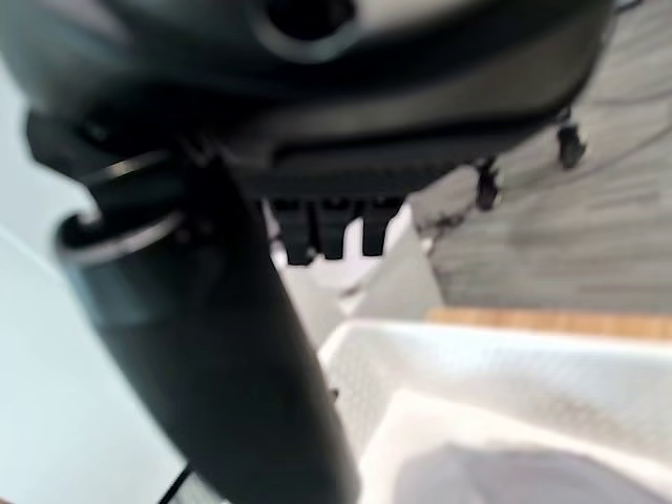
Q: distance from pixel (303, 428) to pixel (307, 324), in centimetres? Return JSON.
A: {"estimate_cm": 30.3}
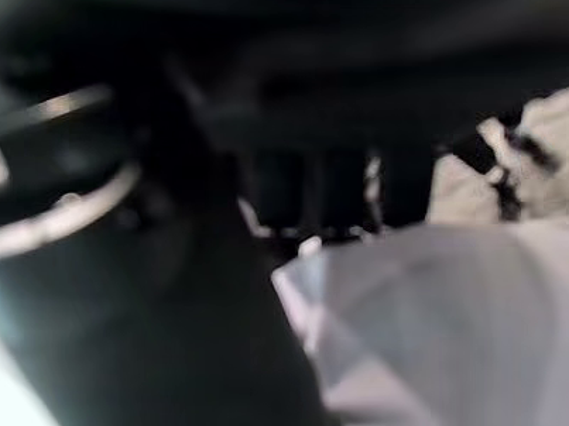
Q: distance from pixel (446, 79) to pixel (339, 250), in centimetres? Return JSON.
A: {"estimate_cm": 4.3}
